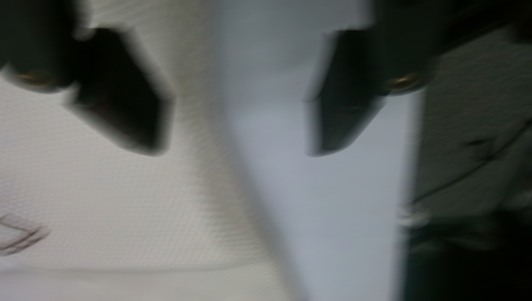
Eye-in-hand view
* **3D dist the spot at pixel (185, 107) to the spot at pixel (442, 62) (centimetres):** 77.4
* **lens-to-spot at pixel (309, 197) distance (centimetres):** 17.4
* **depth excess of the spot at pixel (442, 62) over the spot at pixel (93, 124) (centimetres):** 53.0
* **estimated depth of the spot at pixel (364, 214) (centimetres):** 18.1
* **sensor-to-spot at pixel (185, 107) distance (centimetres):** 10.4
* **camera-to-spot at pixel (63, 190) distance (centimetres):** 18.6
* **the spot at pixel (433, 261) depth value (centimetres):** 109.5
